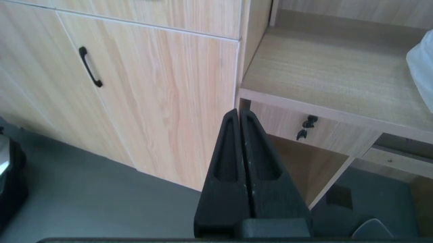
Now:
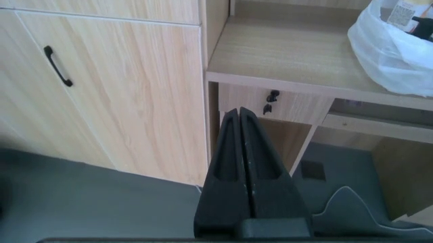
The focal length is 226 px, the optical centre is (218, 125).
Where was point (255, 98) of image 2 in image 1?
[289, 122]
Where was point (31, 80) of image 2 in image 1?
[65, 76]
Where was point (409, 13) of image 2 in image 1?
out of view
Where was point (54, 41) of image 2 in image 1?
[89, 43]
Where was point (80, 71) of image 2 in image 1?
[110, 73]
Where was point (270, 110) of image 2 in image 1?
[304, 136]
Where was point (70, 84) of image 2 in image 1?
[100, 84]
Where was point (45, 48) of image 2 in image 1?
[80, 49]
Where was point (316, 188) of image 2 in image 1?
[341, 216]
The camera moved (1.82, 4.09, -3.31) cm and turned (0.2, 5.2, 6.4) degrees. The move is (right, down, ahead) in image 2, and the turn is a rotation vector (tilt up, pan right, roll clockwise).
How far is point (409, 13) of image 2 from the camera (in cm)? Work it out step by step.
In image 1: out of view, so can't triangulate
Estimated depth ≈ 47.3 cm
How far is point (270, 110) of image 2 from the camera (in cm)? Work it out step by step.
In image 1: (304, 136)
Lens distortion: small
Corrected for the turn = (304, 136) rotated by (-0.2, -5.2, -6.4) degrees = (282, 128)
Disparity in y = 128 - 110 = 18 px
Pixels from centre = 128 - 125 = 3 px
Depth = (focal length * move down - pixels from centre * move ahead) / disparity = (226 * 4.09 - 3 * (-3.31)) / 18 = (924.34 - (-9.93)) / 18 = 934.27 / 18 = 51.9 cm
